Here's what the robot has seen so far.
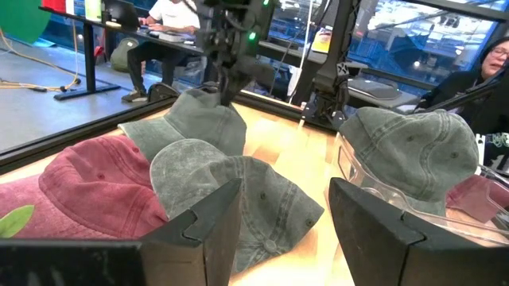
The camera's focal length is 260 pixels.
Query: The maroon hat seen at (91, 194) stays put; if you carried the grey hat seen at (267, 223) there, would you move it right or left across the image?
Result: Left.
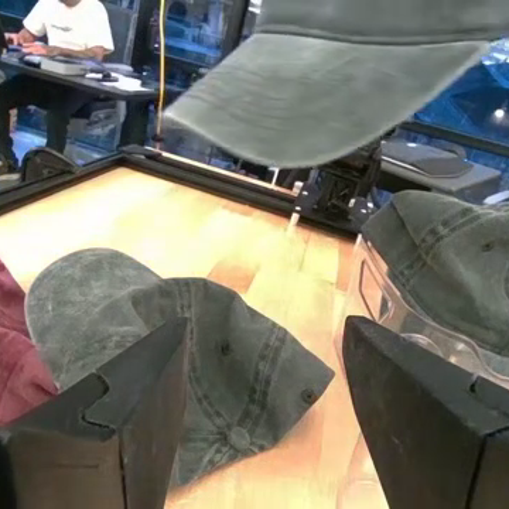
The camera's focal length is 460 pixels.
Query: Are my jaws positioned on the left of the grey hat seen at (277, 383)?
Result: Yes.
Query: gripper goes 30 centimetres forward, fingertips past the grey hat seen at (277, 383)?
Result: Yes.
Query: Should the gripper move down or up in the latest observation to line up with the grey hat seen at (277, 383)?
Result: Down.
